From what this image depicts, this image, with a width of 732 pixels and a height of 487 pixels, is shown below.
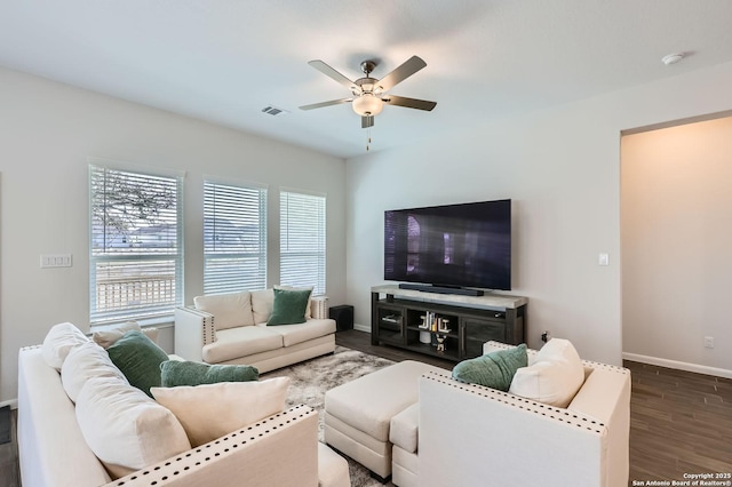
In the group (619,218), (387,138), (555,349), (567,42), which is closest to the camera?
(555,349)

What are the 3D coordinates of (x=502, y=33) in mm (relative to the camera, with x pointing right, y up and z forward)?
(950, 1458, 2381)

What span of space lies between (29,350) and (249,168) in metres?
3.01

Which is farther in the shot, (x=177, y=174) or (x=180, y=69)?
(x=177, y=174)

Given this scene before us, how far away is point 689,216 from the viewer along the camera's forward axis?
3.75 meters

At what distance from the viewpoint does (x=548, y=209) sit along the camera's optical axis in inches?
149

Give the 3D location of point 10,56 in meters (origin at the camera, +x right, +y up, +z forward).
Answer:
(-2.80, 1.47, 2.70)

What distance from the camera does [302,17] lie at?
7.25 ft

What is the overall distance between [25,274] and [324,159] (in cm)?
382

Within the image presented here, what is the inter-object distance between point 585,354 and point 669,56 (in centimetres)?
274

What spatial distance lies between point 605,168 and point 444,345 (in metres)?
2.58

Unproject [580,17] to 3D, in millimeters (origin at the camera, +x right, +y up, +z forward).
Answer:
(1384, 1457, 2211)

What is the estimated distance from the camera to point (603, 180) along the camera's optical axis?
11.2 ft

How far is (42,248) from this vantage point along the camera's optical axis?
3.07 metres

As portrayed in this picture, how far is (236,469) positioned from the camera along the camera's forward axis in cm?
111

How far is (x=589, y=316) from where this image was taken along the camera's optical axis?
3.49 m

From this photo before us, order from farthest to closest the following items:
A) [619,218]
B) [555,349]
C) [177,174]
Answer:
[177,174]
[619,218]
[555,349]

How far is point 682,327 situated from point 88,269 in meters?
6.24

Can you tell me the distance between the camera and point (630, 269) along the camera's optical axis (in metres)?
4.12

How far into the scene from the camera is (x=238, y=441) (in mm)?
1169

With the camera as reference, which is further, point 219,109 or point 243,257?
point 243,257

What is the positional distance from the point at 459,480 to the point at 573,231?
115 inches

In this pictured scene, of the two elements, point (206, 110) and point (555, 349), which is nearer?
point (555, 349)
